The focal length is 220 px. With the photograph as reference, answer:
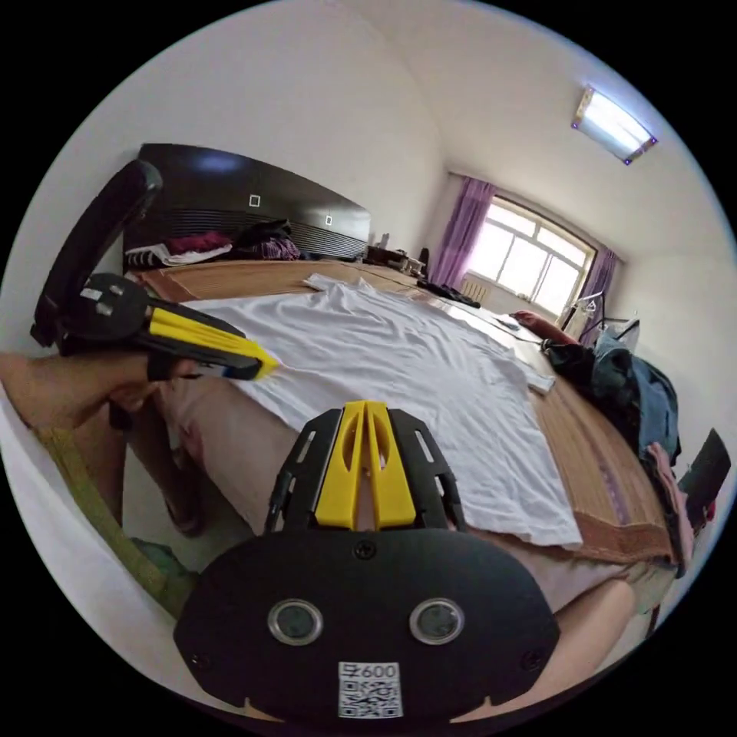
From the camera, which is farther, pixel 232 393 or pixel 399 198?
pixel 399 198

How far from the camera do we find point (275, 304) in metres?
0.455

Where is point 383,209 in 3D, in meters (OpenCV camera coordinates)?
(0.197, -2.248, 2.401)

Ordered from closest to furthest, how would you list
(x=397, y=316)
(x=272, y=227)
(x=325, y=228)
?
(x=397, y=316) → (x=272, y=227) → (x=325, y=228)

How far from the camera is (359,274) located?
117.4 cm

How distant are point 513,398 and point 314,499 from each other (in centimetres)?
48.5

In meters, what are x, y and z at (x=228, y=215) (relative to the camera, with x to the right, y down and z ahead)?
(-0.876, -1.007, 0.955)

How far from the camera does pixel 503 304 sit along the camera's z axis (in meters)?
4.060

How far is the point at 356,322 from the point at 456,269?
464.7 cm

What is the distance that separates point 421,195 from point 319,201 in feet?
8.342

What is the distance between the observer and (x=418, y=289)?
1.353 m

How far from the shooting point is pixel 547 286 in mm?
3457

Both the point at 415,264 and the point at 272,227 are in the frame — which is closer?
the point at 272,227

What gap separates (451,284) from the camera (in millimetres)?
4258

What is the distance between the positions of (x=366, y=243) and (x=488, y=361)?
2.550m

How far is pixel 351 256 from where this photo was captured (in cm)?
230.9

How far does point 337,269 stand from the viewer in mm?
1130

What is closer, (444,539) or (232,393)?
(444,539)

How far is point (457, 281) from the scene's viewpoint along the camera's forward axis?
421.7 cm

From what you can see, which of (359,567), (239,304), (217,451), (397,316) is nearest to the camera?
(359,567)

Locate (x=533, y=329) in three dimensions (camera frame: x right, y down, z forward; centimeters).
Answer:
(133.6, -38.4, 144.1)

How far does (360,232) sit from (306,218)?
0.930m

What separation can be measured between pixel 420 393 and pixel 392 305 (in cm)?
49.9
